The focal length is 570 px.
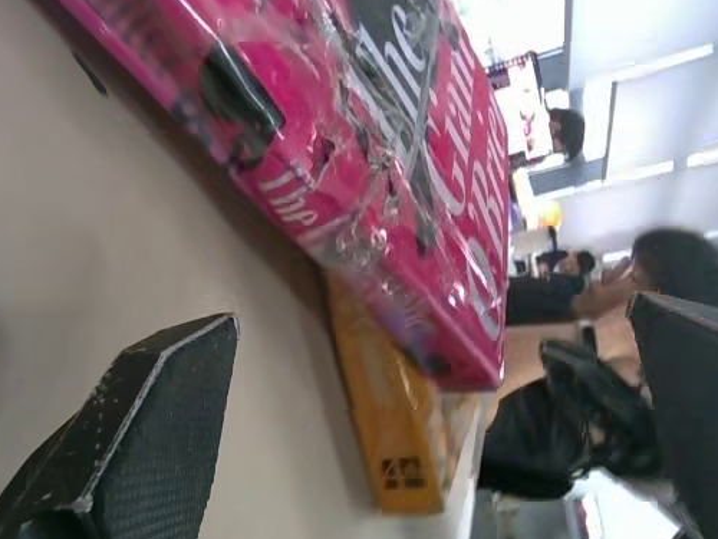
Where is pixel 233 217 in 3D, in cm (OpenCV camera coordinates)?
(-3.4, -1.4, 15.8)

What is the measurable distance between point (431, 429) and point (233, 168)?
129 mm

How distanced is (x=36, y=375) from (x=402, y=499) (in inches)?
6.12

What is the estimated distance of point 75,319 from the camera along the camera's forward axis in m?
0.100

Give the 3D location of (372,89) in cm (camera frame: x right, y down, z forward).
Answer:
(0.4, -5.4, 17.2)

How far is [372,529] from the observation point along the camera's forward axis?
200mm

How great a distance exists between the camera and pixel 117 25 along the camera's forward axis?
0.113 m

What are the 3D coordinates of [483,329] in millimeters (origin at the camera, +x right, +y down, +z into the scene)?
(49, 24, 220)

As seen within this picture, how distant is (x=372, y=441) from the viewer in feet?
0.692

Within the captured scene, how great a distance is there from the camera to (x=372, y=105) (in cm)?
17.0

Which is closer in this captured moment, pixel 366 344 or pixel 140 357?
pixel 140 357

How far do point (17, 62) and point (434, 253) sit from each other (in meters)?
0.127

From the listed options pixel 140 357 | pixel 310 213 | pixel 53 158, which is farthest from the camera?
pixel 310 213

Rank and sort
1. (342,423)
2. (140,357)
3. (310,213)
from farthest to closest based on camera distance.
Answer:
(342,423), (310,213), (140,357)

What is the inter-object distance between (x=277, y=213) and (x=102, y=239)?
47mm

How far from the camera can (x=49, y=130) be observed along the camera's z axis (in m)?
0.105

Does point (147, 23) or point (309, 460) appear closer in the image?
point (147, 23)

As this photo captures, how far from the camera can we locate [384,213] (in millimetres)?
163

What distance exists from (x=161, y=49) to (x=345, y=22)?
0.066 metres

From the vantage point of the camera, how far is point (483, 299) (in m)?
0.226

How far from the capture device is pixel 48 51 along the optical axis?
0.359ft

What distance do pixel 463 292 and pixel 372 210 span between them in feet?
0.217

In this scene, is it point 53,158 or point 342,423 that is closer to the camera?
point 53,158
